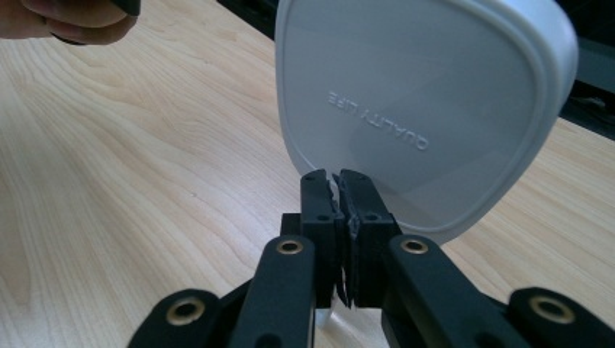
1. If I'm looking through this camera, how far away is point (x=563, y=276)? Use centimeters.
That's 22.1 cm.
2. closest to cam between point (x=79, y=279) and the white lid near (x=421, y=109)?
Looks like the white lid near (x=421, y=109).
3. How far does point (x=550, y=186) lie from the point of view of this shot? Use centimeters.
Approximately 28.3 cm.
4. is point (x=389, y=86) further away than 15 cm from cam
No
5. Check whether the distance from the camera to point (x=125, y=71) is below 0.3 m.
No
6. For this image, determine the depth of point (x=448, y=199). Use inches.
Depth: 3.6 in.
